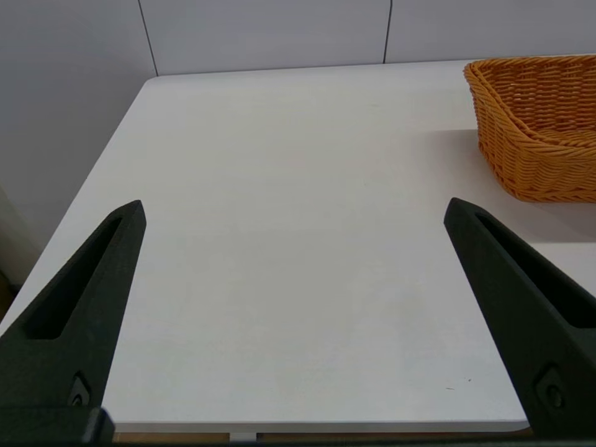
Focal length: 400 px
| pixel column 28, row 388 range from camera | 6.1 cm |
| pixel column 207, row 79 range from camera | 66.1 cm |
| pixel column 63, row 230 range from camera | 39.9 cm |
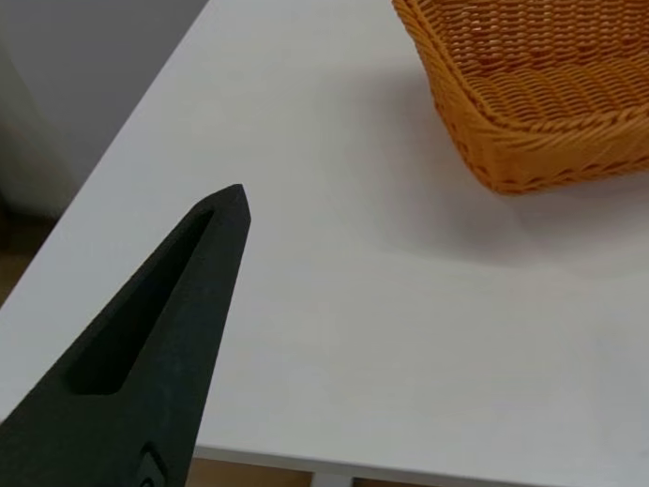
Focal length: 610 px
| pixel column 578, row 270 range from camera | 36.5 cm |
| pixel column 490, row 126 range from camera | 32.9 cm |
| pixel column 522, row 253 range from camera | 37.7 cm |
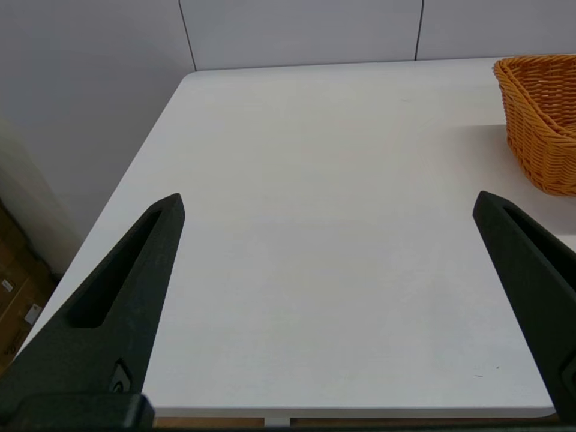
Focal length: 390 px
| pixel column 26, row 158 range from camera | 84.4 cm |
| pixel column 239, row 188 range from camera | 44.7 cm |
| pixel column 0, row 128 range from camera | 79.8 cm |
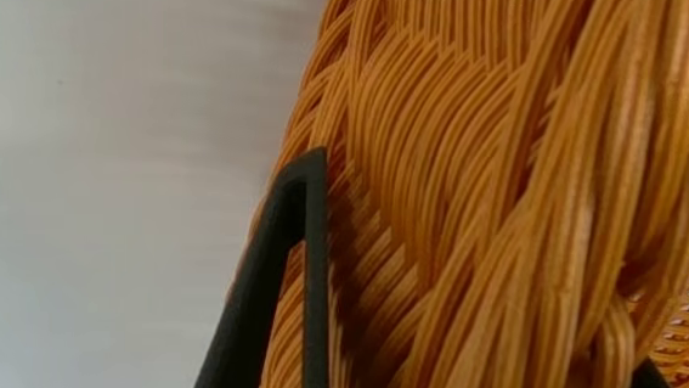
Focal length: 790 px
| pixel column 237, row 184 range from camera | 19.6 cm |
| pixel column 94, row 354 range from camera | 20.2 cm |
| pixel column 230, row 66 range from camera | 18.1 cm |
